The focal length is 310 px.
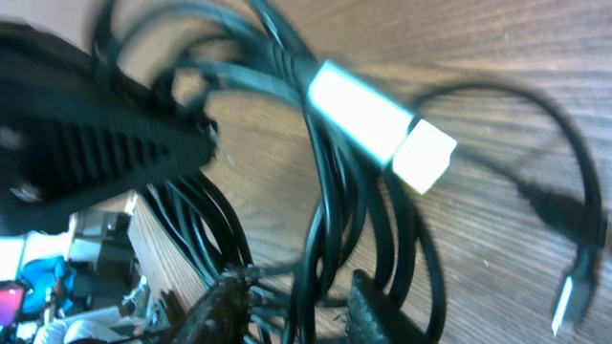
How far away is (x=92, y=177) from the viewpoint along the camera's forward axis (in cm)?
11.1

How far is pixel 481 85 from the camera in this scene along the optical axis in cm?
18.9

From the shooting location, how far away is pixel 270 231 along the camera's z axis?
0.329 m

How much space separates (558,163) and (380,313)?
14.6cm

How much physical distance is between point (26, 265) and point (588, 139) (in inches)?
148.66

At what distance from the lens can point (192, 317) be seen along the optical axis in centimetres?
6.3

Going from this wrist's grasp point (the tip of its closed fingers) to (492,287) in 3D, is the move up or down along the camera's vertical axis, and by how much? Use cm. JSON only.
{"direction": "down", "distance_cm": 2.8}

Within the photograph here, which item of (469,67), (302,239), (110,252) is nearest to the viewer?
(469,67)

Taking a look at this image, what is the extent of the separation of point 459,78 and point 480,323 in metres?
0.147

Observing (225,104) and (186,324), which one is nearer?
(186,324)

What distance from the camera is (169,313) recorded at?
451mm

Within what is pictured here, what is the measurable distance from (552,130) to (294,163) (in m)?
0.212

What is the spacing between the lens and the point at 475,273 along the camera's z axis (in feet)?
0.569

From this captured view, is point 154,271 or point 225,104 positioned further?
point 154,271

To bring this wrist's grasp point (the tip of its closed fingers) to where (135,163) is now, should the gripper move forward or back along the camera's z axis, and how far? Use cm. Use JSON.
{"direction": "forward", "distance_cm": 1.9}

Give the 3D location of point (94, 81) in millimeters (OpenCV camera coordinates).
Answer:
(-74, -31, 108)

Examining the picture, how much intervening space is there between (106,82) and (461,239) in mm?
193

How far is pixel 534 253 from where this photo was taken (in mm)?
155

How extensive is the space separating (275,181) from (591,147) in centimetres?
25.5

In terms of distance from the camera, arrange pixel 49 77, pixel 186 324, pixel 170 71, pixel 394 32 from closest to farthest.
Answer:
pixel 186 324 → pixel 49 77 → pixel 170 71 → pixel 394 32

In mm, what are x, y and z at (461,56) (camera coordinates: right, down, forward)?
(104, -74, 202)

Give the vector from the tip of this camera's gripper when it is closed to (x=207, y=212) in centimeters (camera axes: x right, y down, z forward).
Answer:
(-4.1, -1.6, 4.0)

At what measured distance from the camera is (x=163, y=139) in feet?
0.368

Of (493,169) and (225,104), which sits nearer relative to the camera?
(493,169)

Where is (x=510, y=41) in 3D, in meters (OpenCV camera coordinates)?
(0.122, -0.076, 0.181)

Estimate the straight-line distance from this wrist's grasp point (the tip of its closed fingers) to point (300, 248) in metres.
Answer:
0.198

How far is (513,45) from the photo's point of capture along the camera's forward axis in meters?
0.179
